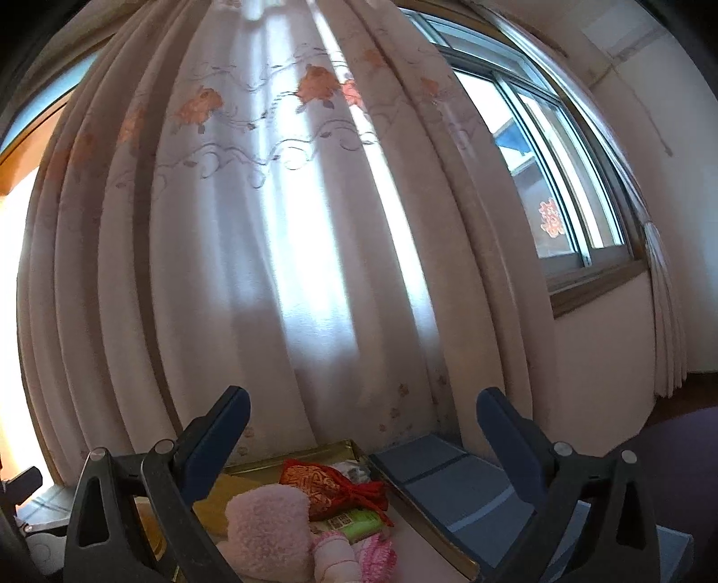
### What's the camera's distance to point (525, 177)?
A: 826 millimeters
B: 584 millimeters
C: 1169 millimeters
A

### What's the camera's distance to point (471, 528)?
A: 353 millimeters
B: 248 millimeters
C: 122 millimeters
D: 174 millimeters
D

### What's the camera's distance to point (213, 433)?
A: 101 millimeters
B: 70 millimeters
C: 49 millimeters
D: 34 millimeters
B

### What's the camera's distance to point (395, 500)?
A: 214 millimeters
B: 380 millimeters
A

